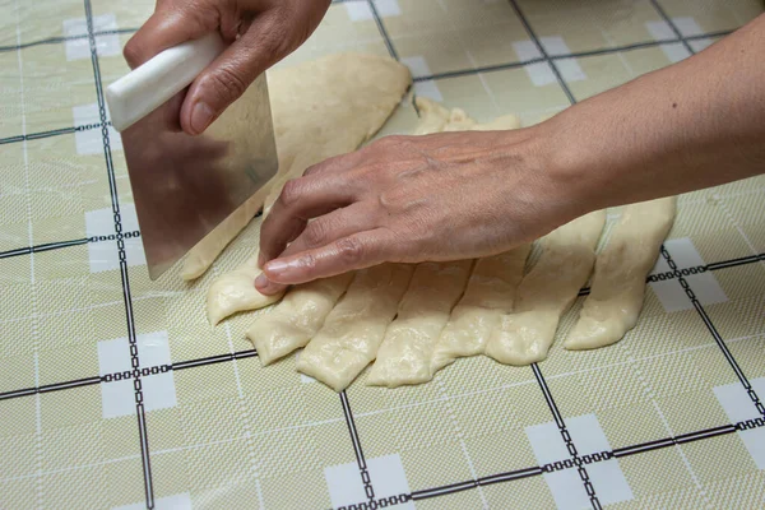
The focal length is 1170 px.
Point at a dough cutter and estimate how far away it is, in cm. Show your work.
Location: (185, 160)
Endpoints: (172, 264), (188, 42)
Apparent size = sqrt((188 - 172)**2 + (264 - 42)**2) = 223 px
Real size ~ 11.5 cm
Distance from the camera = focal length * real size / apparent size = 1170 * 11.5 / 223 = 60.3 cm
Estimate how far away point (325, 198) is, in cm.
61.9
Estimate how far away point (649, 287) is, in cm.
66.2
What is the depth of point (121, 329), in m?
0.627
